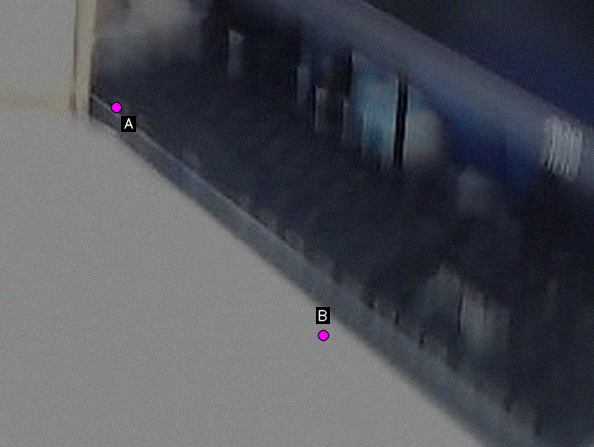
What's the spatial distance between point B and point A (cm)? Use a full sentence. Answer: Measured in 3D, the distance from point B to point A is 21.0 centimetres.
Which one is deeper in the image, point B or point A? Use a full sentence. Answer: Measured from the camera, the farther of point A and point B is point A.
